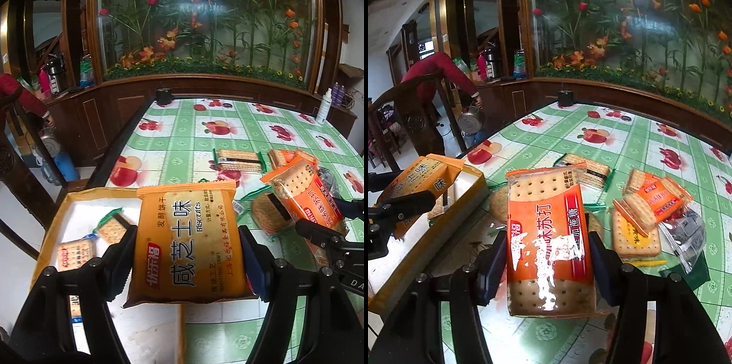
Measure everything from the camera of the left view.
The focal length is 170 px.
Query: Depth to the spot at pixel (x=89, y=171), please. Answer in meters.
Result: Around 1.429 m
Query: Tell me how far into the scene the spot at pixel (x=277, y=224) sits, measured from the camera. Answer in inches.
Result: Around 8.7 in
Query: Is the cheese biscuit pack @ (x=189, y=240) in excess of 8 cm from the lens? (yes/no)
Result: Yes
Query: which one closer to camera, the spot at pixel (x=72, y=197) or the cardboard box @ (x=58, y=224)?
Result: The cardboard box @ (x=58, y=224)
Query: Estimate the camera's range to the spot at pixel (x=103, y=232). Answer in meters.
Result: Around 0.209 m
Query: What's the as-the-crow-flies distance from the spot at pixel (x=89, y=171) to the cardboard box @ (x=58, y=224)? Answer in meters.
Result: Around 1.405 m
